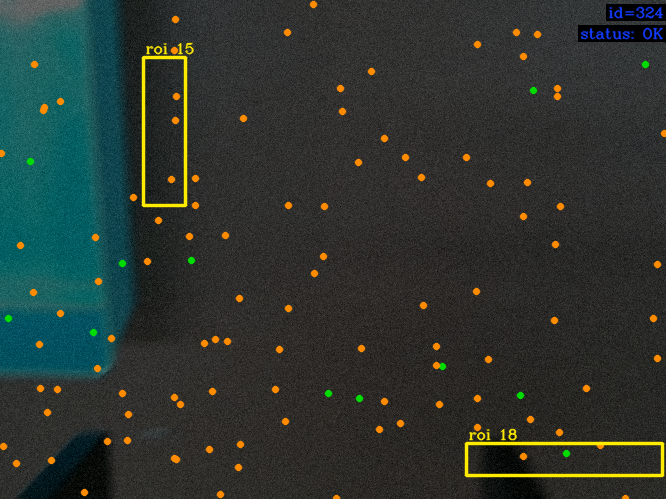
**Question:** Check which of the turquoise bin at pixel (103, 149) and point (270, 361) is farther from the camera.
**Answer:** point (270, 361)

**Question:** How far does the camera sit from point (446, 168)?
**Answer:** 540 millimeters

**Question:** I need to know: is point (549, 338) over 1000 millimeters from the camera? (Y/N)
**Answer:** N

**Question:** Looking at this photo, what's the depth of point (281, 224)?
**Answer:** 549 millimeters

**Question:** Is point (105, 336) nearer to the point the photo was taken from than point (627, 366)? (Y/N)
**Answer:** Y

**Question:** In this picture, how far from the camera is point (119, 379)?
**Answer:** 586 millimeters

